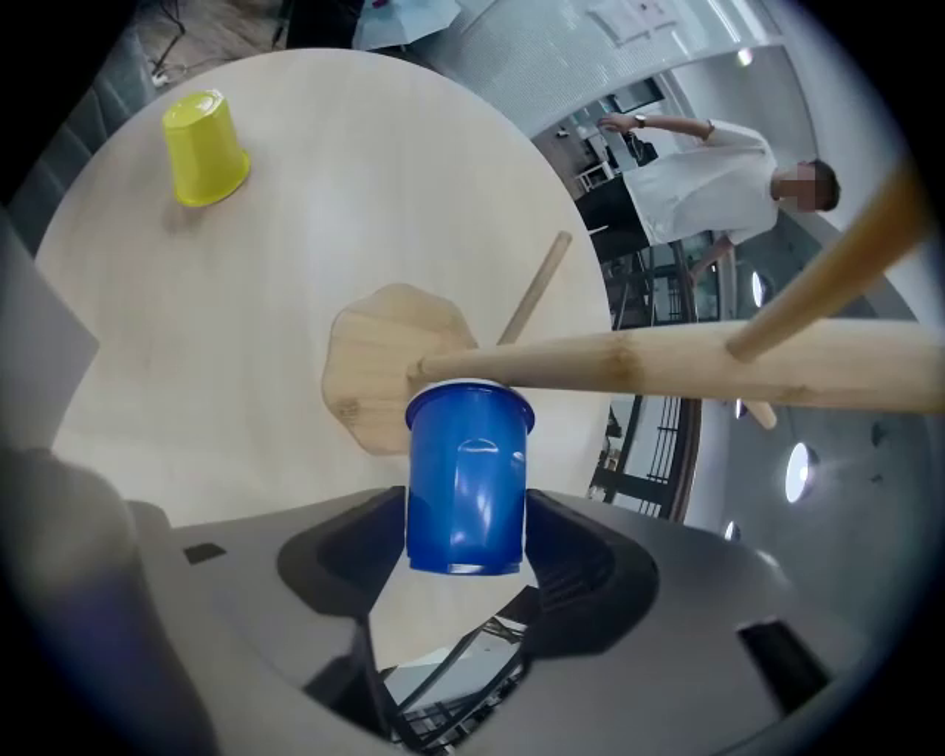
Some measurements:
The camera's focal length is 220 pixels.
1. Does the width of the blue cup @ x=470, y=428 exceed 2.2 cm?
Yes.
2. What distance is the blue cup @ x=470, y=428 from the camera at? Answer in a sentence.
In this image, the depth of the blue cup @ x=470, y=428 is roughly 93 mm.
